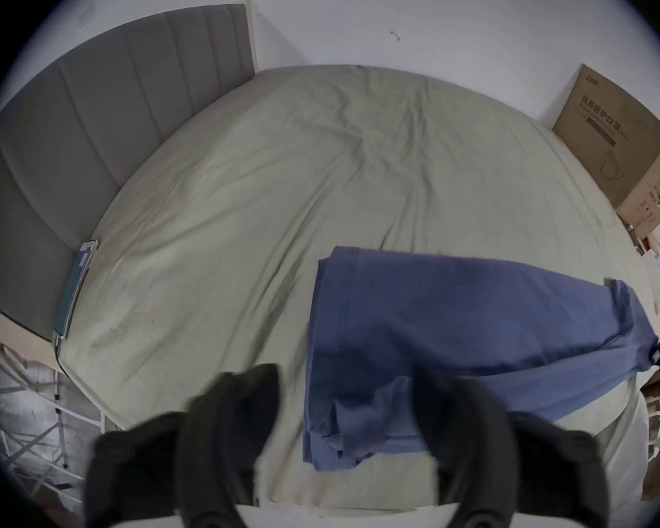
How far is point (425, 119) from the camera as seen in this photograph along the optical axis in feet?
1.178

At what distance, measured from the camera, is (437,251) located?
199 millimetres

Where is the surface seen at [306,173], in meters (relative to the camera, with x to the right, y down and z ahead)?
(-0.030, -0.112, 0.259)

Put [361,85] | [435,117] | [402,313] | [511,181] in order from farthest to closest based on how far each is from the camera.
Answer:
[361,85]
[435,117]
[511,181]
[402,313]

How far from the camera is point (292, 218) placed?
0.726 feet

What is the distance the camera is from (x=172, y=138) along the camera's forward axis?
1.247 feet

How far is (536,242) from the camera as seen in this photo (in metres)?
0.208

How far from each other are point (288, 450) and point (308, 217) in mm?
207

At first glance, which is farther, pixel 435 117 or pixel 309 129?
pixel 435 117

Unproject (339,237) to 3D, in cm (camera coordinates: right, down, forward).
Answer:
(0.9, -2.5, 20.8)

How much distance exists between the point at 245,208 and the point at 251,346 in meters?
0.149

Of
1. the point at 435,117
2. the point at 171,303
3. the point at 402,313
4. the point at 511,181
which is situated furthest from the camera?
the point at 435,117

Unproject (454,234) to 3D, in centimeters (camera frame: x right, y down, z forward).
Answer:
(13.3, -3.3, 21.1)

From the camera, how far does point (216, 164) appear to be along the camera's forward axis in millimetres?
286

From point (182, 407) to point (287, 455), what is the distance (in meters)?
0.094

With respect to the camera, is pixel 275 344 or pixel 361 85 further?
pixel 361 85

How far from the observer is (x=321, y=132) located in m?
0.315

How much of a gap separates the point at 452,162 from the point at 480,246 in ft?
0.526

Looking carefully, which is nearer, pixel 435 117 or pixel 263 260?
pixel 263 260

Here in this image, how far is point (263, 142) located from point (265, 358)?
31.1 cm

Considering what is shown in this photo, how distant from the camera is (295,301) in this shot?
0.579ft

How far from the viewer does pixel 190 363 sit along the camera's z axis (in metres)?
0.148

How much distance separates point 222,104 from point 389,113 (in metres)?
0.449
